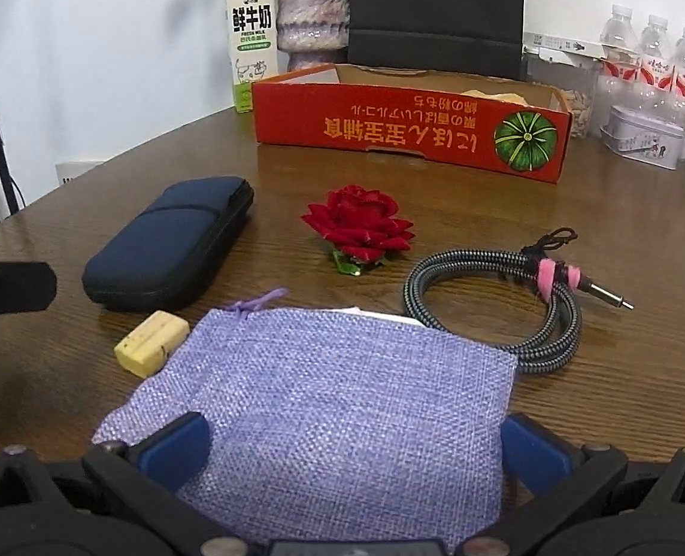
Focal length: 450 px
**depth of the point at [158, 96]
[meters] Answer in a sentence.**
The estimated depth of the point at [158, 96] from the camera is 0.899m.

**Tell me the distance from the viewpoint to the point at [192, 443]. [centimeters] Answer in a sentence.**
The depth of the point at [192, 443] is 11.1cm.

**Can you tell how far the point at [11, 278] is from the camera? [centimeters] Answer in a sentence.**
The point at [11, 278] appears at a camera distance of 14.3cm.

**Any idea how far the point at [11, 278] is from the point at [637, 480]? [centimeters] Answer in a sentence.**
distance from the point at [11, 278] to the point at [637, 480] is roughly 21.2cm

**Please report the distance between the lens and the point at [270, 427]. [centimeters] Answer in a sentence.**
In this image, the depth of the point at [270, 427] is roughly 13.0cm.

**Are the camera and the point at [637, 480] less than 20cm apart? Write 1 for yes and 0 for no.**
1

